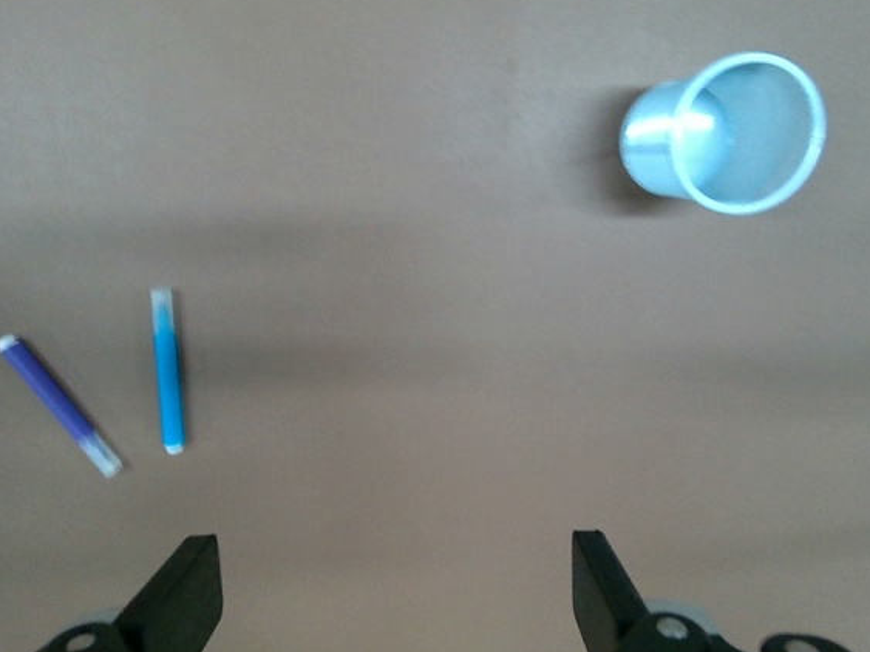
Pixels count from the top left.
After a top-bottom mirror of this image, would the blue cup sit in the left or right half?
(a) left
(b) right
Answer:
b
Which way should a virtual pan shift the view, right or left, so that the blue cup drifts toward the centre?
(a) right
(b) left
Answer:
a
